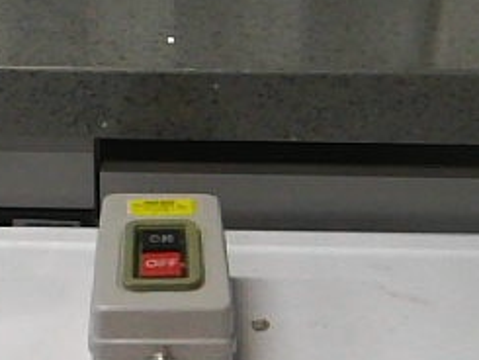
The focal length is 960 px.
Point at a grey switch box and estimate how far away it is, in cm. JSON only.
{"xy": [163, 310], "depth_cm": 37.7}
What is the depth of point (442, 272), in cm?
49.1
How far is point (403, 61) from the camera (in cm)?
49.6
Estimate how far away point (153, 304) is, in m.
0.38
